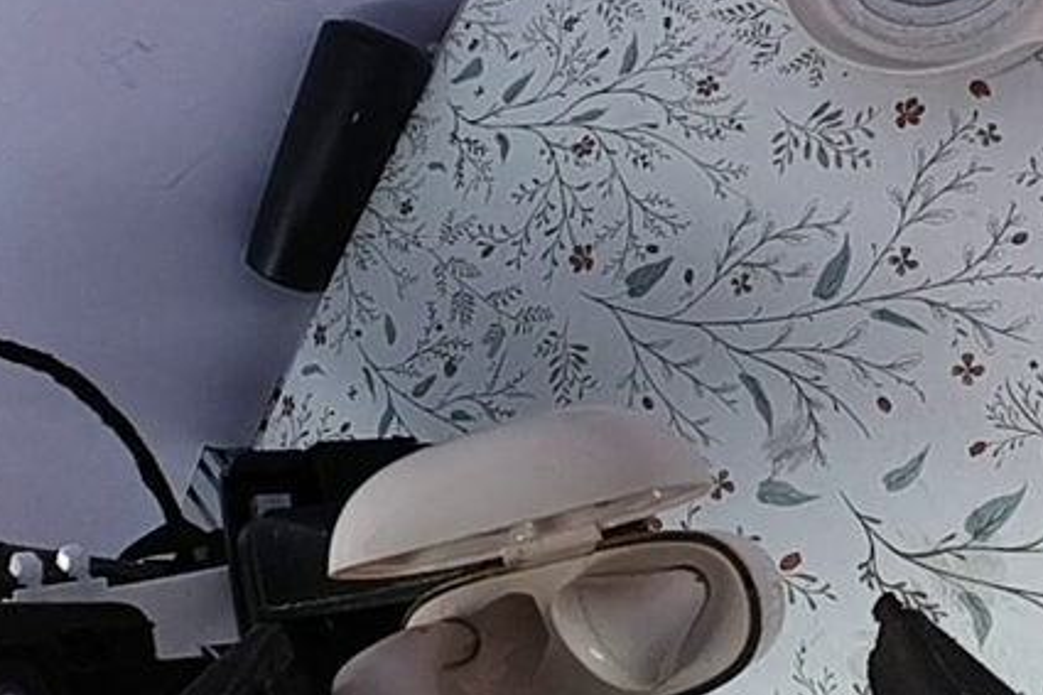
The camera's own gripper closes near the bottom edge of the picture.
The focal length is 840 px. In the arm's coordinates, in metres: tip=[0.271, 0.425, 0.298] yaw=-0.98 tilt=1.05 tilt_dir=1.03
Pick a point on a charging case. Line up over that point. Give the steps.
Charging case: pixel (531, 507)
Spot straight below the gripper: (586, 668)
Gap right in the picture ≈ 0.002 m
Gap up in the picture ≈ 0.019 m
Picture right, in the arm's axes = (cos(yaw), sin(yaw)) = (cos(-0.98), sin(-0.98)) = (0.557, -0.830)
Picture up, in the arm's axes = (-sin(yaw), cos(yaw)) = (0.830, 0.557)
Move = gap right * picture right + gap up * picture up = 0.002 * (0.557, -0.830) + 0.019 * (0.830, 0.557) = (0.017, 0.009) m
New position = tip + move = (0.271, 0.425) + (0.017, 0.009) = (0.288, 0.434) m
Distance to move = sqrt(0.017^2 + 0.009^2) = 0.019 m
Lined up already (within 0.02 m)? 0.019 < 0.02, so yes
